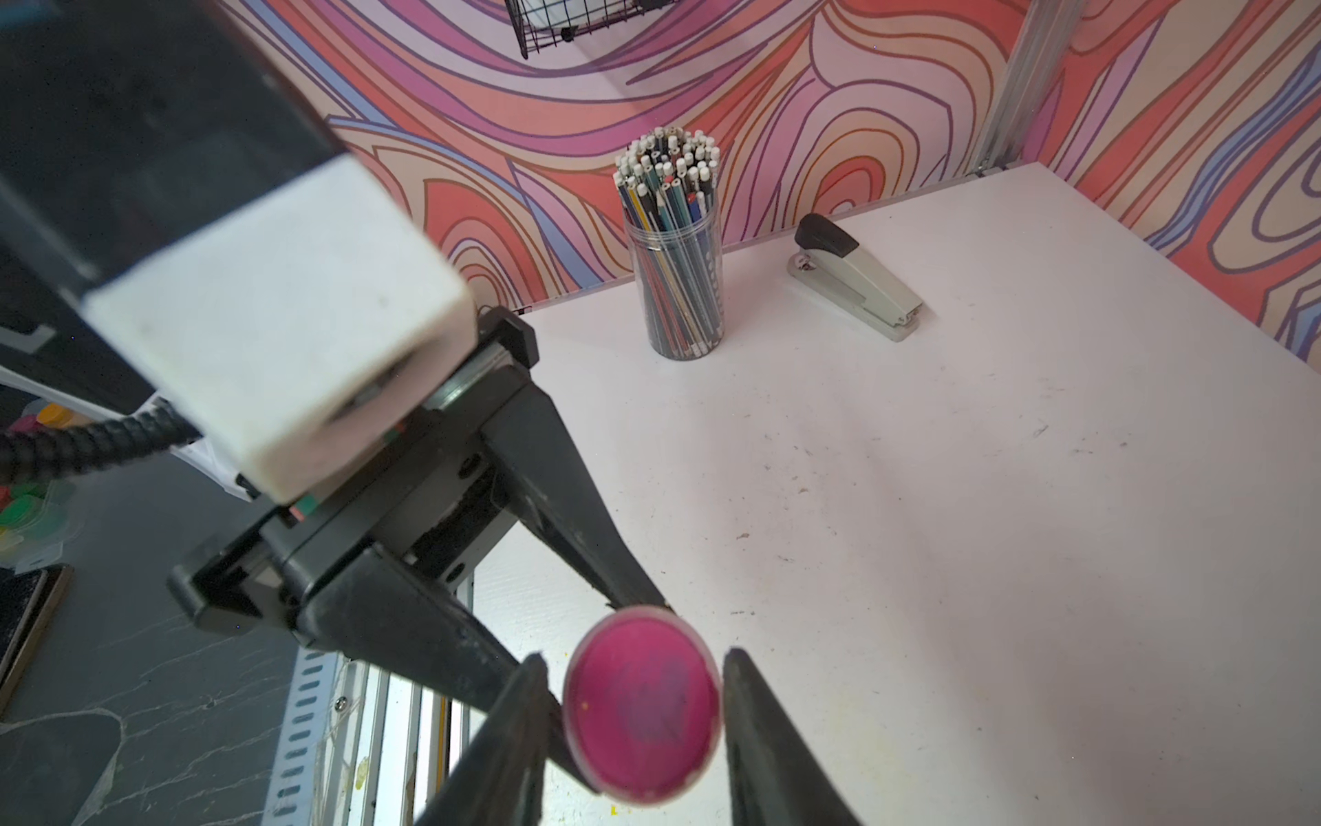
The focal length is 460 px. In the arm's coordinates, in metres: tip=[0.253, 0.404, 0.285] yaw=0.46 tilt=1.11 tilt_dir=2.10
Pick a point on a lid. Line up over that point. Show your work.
Lid: pixel (644, 678)
Where the gripper would land: (695, 752)
Error right in the picture: about 0.000 m
Error up in the picture: about -0.001 m
Picture right, in the arm's axes = (cos(yaw), sin(yaw)) = (cos(0.46), sin(0.46)) = (0.896, 0.444)
Picture up, in the arm's axes = (-sin(yaw), cos(yaw)) = (-0.444, 0.896)
Move = error right * picture right + error up * picture up = 0.000 * (0.896, 0.444) + (-0.001) * (-0.444, 0.896) = (0.000, -0.001) m
New position = tip + move = (0.253, 0.404) + (0.000, -0.001) = (0.253, 0.403) m
Length of the move = sqrt(0.000^2 + (-0.001)^2) = 0.001 m
Lined up before the move (within 0.02 m)? 0.001 < 0.02, so yes
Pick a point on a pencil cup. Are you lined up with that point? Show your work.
Pencil cup: pixel (676, 259)
Where the gripper would land: (695, 752)
Error right in the picture: about 0.010 m (measured in the arm's xy plane; from this camera angle, the point appears left of the landing spot)
Error up in the picture: about 0.323 m
Picture right, in the arm's axes = (cos(yaw), sin(yaw)) = (cos(0.46), sin(0.46)) = (0.896, 0.444)
Picture up, in the arm's axes = (-sin(yaw), cos(yaw)) = (-0.444, 0.896)
Move = error right * picture right + error up * picture up = 0.010 * (0.896, 0.444) + 0.323 * (-0.444, 0.896) = (-0.134, 0.294) m
New position = tip + move = (0.253, 0.404) + (-0.134, 0.294) = (0.119, 0.698) m
Length of the move = sqrt((-0.134)^2 + 0.294^2) = 0.323 m
Lined up (within 0.02 m)? 0.323 >= 0.02, so no
